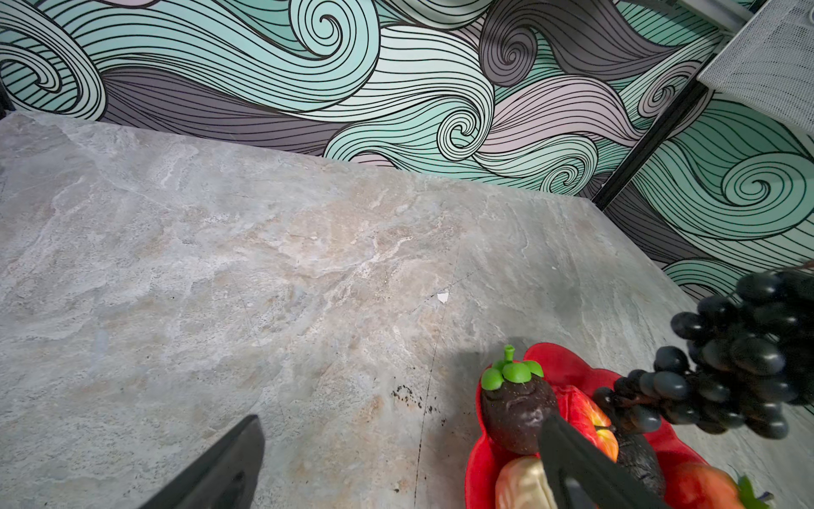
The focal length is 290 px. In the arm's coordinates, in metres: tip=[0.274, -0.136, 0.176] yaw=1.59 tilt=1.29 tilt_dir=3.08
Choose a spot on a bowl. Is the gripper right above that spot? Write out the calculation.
Bowl: at (480, 472)
Going straight down, the gripper lands: below the picture
Gap right in the picture ≈ 0.103 m
Gap up in the picture ≈ 0.021 m
Picture right, in the arm's axes = (cos(yaw), sin(yaw)) = (cos(1.59), sin(1.59)) = (-0.019, 1.000)
Picture up, in the arm's axes = (-sin(yaw), cos(yaw)) = (-1.000, -0.019)
Move = gap right × picture right + gap up × picture up = 0.103 × (-0.019, 1.000) + 0.021 × (-1.000, -0.019) = (-0.023, 0.103) m
Target = tip + move = (0.274, -0.136) + (-0.023, 0.103) = (0.251, -0.033) m
Distance to move = √((-0.023)² + 0.103²) = 0.106 m
Lined up (within 0.02 m)? 0.106 ≥ 0.02, so no
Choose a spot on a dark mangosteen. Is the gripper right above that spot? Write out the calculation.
Dark mangosteen: at (515, 409)
Going straight down, the gripper lands: below the picture
Gap right in the picture ≈ 0.120 m
Gap up in the picture ≈ 0.051 m
Picture right, in the arm's axes = (cos(yaw), sin(yaw)) = (cos(1.59), sin(1.59)) = (-0.019, 1.000)
Picture up, in the arm's axes = (-sin(yaw), cos(yaw)) = (-1.000, -0.019)
Move = gap right × picture right + gap up × picture up = 0.120 × (-0.019, 1.000) + 0.051 × (-1.000, -0.019) = (-0.053, 0.119) m
Target = tip + move = (0.274, -0.136) + (-0.053, 0.119) = (0.221, -0.017) m
Distance to move = √((-0.053)² + 0.119²) = 0.130 m
Lined up (within 0.02 m)? 0.130 ≥ 0.02, so no
